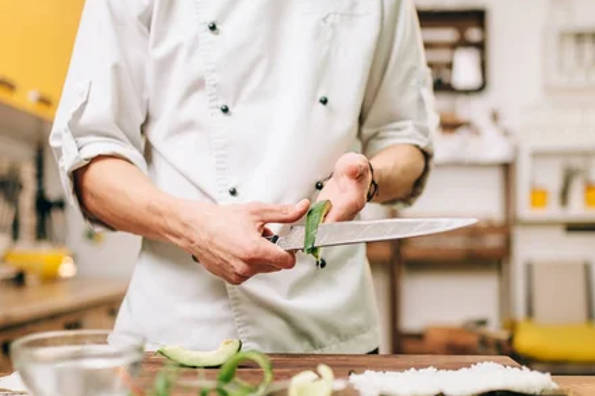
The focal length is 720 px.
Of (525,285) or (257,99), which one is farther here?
(525,285)

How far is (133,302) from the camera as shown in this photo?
1.14 metres

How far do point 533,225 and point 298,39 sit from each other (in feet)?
11.8

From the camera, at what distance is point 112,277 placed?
3.62 metres

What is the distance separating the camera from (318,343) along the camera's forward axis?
1.11 meters

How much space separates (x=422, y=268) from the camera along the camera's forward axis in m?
4.52

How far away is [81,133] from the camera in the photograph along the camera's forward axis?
1.09 metres

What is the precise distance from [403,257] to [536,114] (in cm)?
123

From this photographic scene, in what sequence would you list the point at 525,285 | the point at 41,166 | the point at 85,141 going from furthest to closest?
the point at 525,285 → the point at 41,166 → the point at 85,141

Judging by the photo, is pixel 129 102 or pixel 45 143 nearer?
pixel 129 102

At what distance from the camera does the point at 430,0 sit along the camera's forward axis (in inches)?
180

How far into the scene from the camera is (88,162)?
3.54 ft

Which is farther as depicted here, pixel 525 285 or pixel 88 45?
pixel 525 285

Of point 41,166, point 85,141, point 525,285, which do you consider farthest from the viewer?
point 525,285

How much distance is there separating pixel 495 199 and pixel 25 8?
3.01 meters

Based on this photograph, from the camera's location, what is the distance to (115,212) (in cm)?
107

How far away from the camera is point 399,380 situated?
722mm

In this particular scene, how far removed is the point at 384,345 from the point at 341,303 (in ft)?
11.4

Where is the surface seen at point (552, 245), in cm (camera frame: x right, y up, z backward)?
(158, -29, -444)

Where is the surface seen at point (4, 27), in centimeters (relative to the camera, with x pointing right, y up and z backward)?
(-97, 56, -242)

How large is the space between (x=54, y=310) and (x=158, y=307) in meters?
1.18

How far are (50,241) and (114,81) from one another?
2.63 meters

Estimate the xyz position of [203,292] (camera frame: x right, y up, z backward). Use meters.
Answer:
(-0.15, -0.15, -1.11)
